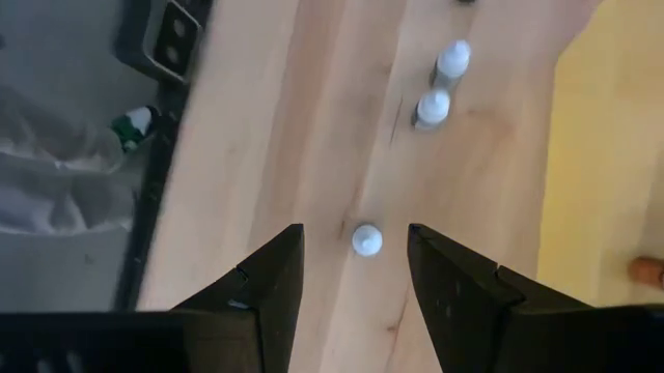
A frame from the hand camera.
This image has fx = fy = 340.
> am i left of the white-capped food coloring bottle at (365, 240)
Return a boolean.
True
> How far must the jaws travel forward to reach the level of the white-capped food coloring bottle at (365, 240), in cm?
8.4
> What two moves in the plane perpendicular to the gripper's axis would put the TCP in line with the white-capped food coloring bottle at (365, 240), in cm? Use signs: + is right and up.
1.1, -4.9
